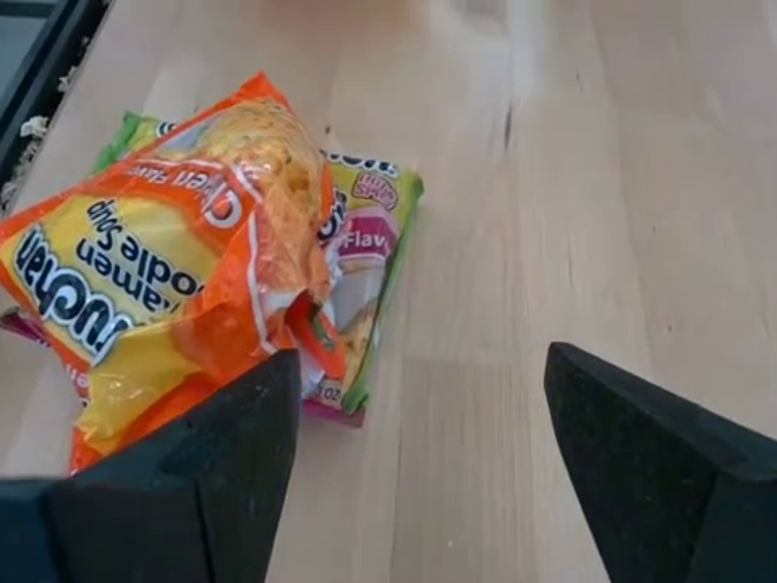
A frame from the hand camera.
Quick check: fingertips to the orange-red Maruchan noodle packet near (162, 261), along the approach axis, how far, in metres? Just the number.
0.03
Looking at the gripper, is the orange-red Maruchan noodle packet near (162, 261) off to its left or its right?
left
